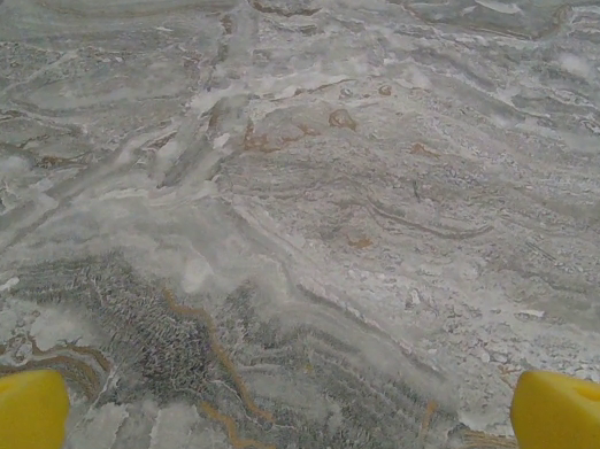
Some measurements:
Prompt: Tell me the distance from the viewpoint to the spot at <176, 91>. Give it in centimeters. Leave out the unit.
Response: 24.3

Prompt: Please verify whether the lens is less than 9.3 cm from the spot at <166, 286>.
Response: No.

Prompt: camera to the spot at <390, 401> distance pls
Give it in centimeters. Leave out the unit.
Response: 14.6

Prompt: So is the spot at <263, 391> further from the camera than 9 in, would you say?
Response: No.

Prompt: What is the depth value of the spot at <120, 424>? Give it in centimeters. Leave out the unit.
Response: 14.0

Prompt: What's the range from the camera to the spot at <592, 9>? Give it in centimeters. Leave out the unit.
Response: 29.4

